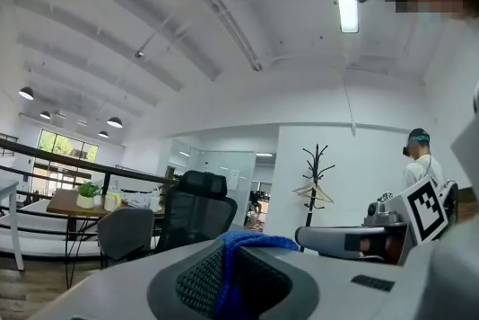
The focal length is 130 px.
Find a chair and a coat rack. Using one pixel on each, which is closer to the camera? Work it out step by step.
Chair: at (198, 212), depth ≈ 94.1 cm
Coat rack: at (317, 175), depth ≈ 135.0 cm
Compare the depths: 94.1 < 135.0
Closer to the camera: chair
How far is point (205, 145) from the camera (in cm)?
527.3
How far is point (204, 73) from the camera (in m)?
2.666
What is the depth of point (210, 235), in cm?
87.7
